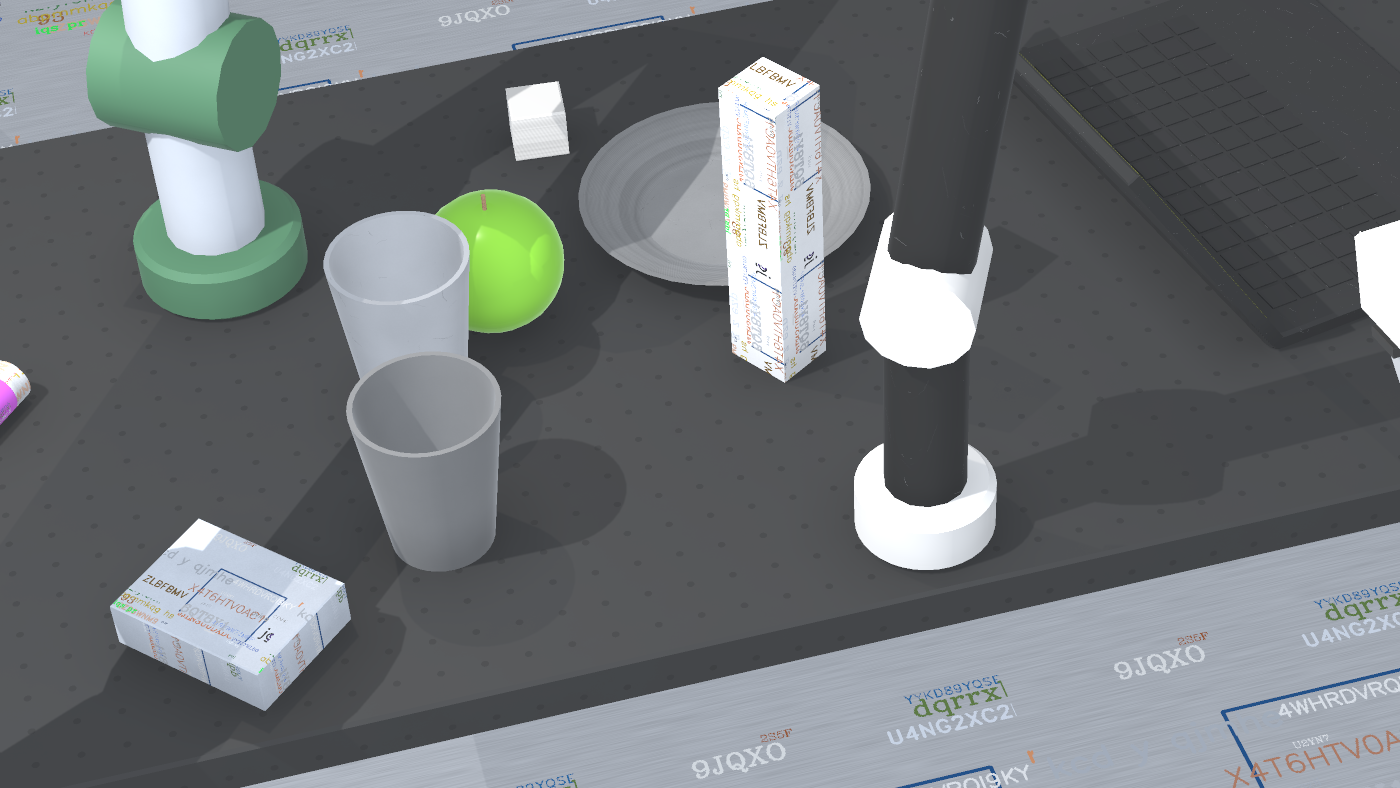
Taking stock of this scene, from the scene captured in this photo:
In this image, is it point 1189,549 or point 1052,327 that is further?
point 1052,327

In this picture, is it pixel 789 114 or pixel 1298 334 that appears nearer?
pixel 789 114

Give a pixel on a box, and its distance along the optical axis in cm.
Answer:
[231,613], 148.4 cm

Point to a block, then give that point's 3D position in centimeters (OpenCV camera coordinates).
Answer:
(537, 121), at (-9.9, -16.6, 177.4)

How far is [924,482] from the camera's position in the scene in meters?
1.50

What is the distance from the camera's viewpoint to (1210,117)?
5.811 feet

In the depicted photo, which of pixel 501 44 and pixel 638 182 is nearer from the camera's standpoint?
pixel 638 182

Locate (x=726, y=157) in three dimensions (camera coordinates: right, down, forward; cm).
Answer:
(1.4, -12.7, 155.4)

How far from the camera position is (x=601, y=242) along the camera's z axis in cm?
170.0

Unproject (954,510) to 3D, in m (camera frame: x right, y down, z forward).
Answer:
(0.132, 0.060, 1.504)

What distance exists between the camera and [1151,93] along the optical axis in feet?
5.88

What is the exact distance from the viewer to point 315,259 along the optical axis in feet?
5.68

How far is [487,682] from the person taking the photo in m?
1.48

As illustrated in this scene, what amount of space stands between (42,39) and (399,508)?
6.537 ft

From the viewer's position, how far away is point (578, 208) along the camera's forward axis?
175.6 centimetres

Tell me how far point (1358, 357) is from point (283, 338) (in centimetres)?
61.2

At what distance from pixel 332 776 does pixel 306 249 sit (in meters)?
0.90

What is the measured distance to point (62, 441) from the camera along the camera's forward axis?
5.335ft

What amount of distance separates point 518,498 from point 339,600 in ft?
0.42
